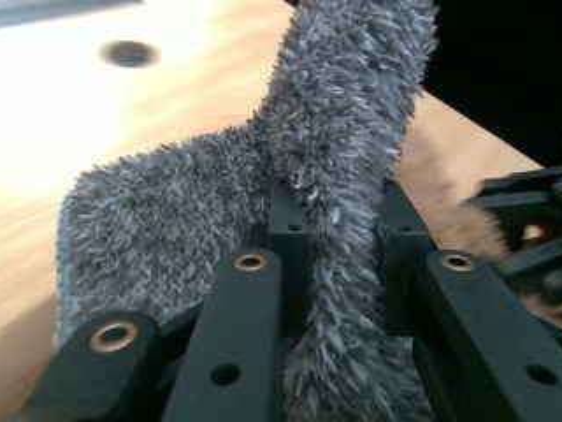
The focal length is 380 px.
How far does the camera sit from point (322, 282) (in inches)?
3.41

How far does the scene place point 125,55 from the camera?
0.39 metres

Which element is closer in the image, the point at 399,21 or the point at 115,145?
the point at 399,21

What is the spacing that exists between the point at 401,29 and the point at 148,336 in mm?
96

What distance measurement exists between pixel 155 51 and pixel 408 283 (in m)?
0.40

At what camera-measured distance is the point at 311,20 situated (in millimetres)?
107

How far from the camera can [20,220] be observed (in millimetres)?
262

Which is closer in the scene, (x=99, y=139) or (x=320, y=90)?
(x=320, y=90)

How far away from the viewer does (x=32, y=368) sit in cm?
21.0

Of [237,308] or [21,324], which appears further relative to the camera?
[21,324]

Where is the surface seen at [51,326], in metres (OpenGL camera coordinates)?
(-0.129, -0.065, -0.224)

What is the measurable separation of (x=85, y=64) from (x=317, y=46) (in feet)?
1.14

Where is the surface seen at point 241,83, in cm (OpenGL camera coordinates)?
(-4.0, 13.2, -39.8)

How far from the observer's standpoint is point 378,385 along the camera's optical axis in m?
0.08

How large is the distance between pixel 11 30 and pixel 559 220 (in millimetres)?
494

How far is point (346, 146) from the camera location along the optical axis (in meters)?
0.10

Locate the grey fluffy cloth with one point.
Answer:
(201, 211)

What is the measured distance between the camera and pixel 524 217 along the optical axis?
227 mm
